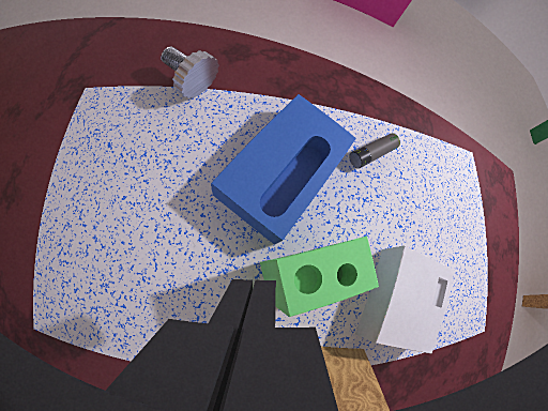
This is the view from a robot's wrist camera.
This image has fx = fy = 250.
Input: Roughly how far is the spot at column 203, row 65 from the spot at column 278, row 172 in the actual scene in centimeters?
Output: ~12.4 centimetres
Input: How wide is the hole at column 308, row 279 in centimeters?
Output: ~1.7 centimetres
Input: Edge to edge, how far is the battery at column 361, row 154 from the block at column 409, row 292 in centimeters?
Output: ~8.3 centimetres
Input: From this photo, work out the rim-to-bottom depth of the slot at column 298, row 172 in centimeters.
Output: ~2.2 centimetres
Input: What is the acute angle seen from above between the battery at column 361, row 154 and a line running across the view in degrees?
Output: ~30°
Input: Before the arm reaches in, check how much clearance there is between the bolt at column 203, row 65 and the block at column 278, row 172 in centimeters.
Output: ~8.3 centimetres
